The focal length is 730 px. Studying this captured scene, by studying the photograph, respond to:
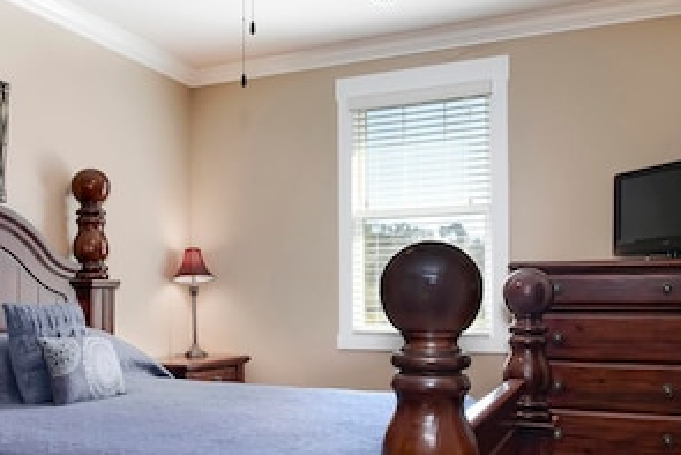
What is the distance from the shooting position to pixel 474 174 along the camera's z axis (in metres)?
4.26

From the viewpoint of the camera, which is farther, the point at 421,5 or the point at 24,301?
the point at 421,5

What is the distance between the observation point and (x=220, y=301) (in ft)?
15.6

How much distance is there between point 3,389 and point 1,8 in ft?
6.14

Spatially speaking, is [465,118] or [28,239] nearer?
[28,239]

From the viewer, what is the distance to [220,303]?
4.75m

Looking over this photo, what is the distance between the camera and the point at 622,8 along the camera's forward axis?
3.95m

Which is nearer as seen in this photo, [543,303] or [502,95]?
[543,303]

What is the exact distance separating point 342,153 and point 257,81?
2.56 feet

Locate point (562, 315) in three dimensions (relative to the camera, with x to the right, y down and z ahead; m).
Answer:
(1.01, 0.41, 3.40)

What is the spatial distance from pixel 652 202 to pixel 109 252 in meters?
2.80

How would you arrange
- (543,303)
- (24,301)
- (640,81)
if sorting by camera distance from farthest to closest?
(640,81) > (24,301) > (543,303)

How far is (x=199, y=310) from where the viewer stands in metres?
4.80

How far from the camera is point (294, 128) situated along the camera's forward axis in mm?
4664

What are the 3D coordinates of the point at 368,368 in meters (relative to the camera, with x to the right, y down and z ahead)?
(0.16, 0.85, 4.36)

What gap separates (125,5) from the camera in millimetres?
3871

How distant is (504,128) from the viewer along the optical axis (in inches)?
164

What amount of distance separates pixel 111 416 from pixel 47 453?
0.43 meters

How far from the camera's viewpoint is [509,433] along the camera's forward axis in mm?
2387

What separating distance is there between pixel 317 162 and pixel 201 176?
83 cm

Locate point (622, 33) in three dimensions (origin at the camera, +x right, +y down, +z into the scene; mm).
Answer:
(1446, -990, 3987)

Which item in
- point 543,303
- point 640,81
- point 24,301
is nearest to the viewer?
point 543,303

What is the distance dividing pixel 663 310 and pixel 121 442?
244 cm
